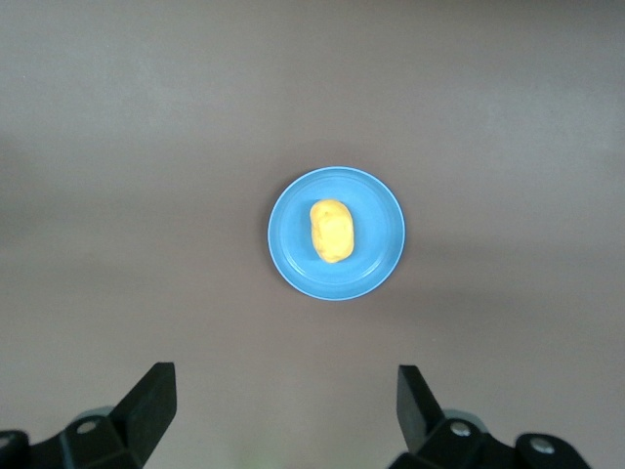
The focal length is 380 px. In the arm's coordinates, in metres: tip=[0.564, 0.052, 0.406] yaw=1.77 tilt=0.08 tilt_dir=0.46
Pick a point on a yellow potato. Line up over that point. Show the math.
Yellow potato: pixel (330, 217)
Going straight down, the gripper lands at: (298, 224)
Offset right in the picture ≈ 0.044 m
Offset up in the picture ≈ 0.015 m
Picture right, in the arm's axes = (cos(yaw), sin(yaw)) = (cos(1.77), sin(1.77)) = (-0.198, 0.980)
Picture up, in the arm's axes = (-sin(yaw), cos(yaw)) = (-0.980, -0.198)
Move = offset right · picture right + offset up · picture up = 0.044 · (-0.198, 0.980) + 0.015 · (-0.980, -0.198) = (-0.023, 0.040) m
Goal = tip + move = (0.564, 0.052) + (-0.023, 0.040) = (0.541, 0.092) m
Length of the move = √((-0.023)² + 0.040²) = 0.046 m
Lined up already (within 0.02 m)? 0.046 ≥ 0.02, so no
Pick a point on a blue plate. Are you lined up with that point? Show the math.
Blue plate: pixel (353, 277)
Going straight down, the gripper lands at: (298, 224)
Offset right in the picture ≈ 0.080 m
Offset up in the picture ≈ -0.083 m
Picture right, in the arm's axes = (cos(yaw), sin(yaw)) = (cos(1.77), sin(1.77)) = (-0.198, 0.980)
Picture up, in the arm's axes = (-sin(yaw), cos(yaw)) = (-0.980, -0.198)
Move = offset right · picture right + offset up · picture up = 0.080 · (-0.198, 0.980) + (-0.083) · (-0.980, -0.198) = (0.066, 0.095) m
Goal = tip + move = (0.564, 0.052) + (0.066, 0.095) = (0.630, 0.147) m
Length of the move = √(0.066² + 0.095²) = 0.116 m
Lined up (within 0.02 m)? 0.116 ≥ 0.02, so no
